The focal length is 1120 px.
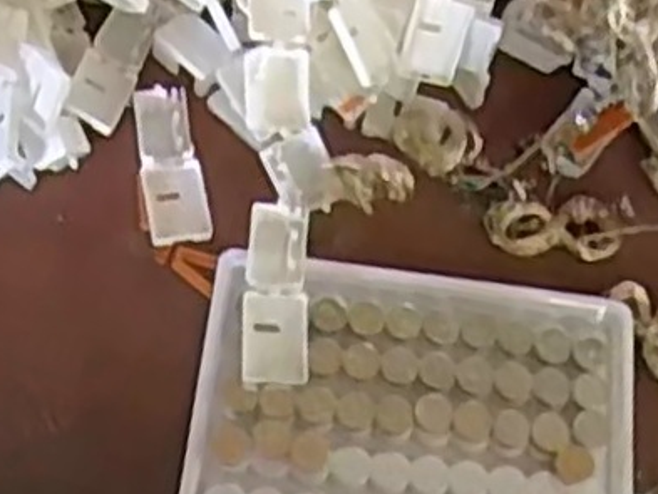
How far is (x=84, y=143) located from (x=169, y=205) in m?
0.034

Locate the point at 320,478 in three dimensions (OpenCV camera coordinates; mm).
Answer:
(-2, 68, 325)

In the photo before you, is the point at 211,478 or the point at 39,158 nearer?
the point at 211,478

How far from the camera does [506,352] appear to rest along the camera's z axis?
0.344m

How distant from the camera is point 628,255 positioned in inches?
14.87

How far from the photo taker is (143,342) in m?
0.343

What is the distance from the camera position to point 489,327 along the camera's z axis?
0.346 m

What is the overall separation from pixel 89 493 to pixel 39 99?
0.119 meters

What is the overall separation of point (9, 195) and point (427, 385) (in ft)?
0.489

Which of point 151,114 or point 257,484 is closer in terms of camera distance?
point 257,484

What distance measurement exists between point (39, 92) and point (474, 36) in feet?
0.461

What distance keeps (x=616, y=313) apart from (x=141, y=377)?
5.85 inches

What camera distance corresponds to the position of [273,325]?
334mm

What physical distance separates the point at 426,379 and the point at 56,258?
0.123 metres

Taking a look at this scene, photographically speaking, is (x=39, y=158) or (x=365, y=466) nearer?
(x=365, y=466)

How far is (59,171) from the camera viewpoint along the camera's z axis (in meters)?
0.370

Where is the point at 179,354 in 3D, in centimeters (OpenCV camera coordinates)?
(-4.6, 3.3, 34.1)

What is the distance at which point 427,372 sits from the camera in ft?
1.107

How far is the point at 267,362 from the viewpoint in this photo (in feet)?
1.087

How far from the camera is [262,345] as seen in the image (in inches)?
13.09

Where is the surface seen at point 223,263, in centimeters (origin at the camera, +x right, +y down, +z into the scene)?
(-3.3, 0.5, 34.8)
